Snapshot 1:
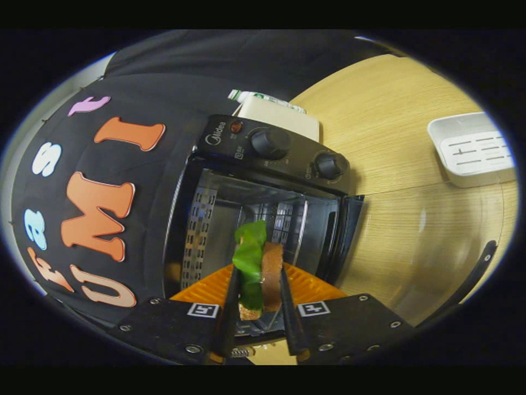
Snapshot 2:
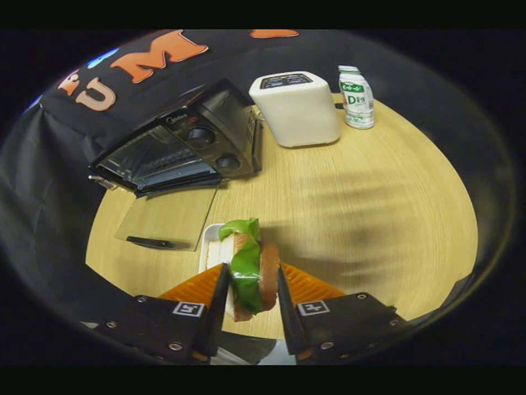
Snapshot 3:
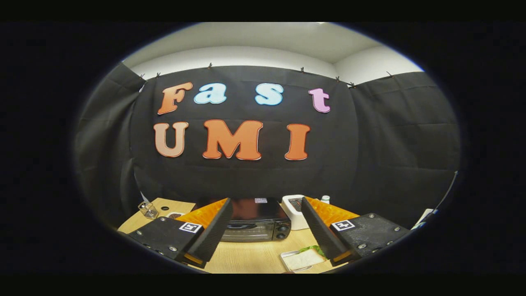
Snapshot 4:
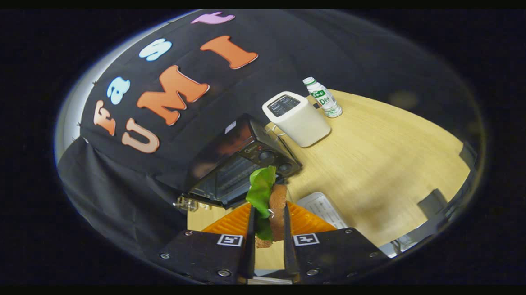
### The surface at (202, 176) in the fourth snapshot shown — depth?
Roughly 36.8 cm from the viewpoint.

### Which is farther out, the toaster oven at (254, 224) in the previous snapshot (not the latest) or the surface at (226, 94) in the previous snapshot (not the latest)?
That would be the surface at (226, 94) in the previous snapshot (not the latest).

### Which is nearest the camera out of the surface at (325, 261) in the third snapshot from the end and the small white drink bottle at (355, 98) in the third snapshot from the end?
The surface at (325, 261) in the third snapshot from the end is in front.

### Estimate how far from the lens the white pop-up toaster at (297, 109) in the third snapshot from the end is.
Its depth is about 24.4 cm.

